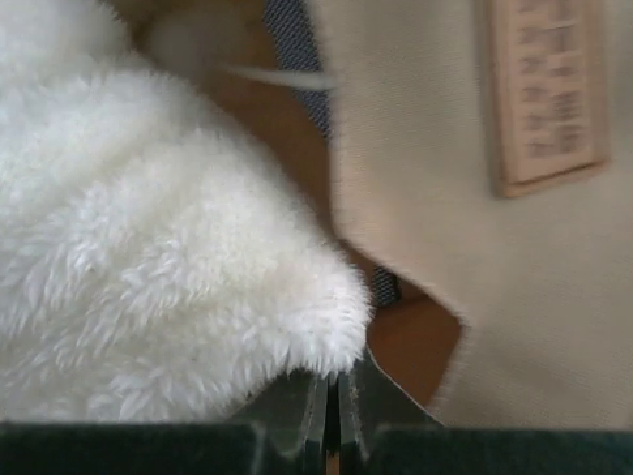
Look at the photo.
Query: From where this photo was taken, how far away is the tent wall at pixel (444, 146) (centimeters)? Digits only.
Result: 11.9
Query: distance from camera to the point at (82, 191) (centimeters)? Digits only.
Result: 10.6
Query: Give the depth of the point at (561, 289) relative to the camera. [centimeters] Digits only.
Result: 13.4
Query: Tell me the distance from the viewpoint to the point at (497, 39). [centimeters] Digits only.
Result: 11.4
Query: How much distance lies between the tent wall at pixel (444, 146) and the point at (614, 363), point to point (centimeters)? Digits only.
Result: 7.7
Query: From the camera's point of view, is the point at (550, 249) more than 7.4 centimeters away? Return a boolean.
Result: True
